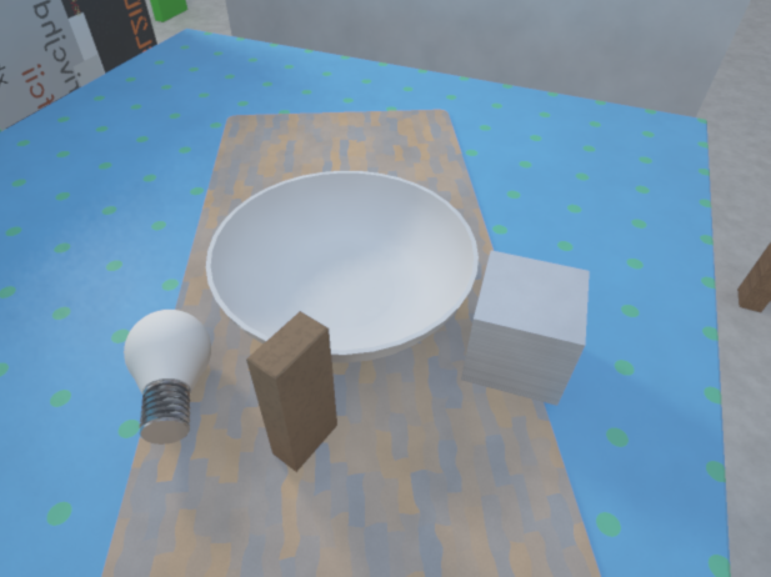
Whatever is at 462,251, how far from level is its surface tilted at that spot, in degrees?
66
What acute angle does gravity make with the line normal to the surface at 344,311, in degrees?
0
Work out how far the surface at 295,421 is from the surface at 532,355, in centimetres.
14
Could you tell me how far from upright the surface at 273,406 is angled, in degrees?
0
